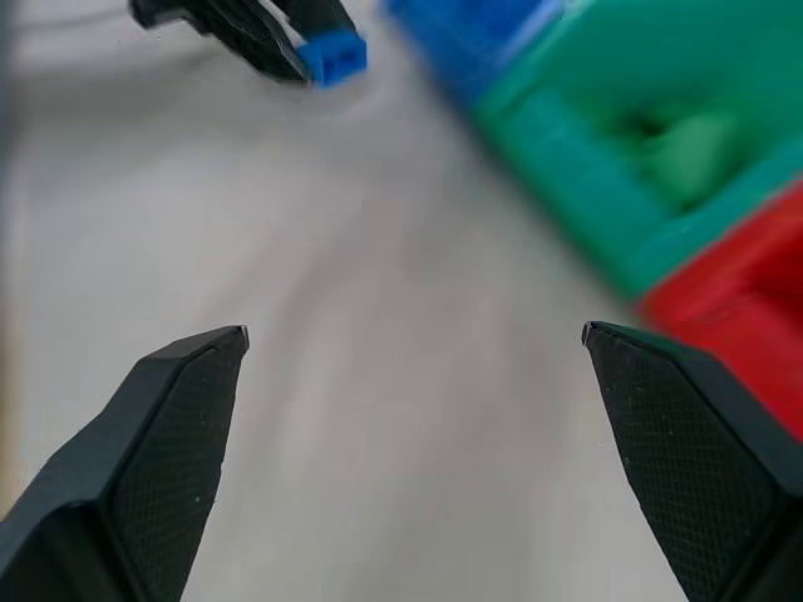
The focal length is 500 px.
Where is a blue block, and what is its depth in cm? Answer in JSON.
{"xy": [335, 55], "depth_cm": 24.0}
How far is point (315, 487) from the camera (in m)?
0.147
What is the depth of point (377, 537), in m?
0.138
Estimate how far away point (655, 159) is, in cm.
20.3
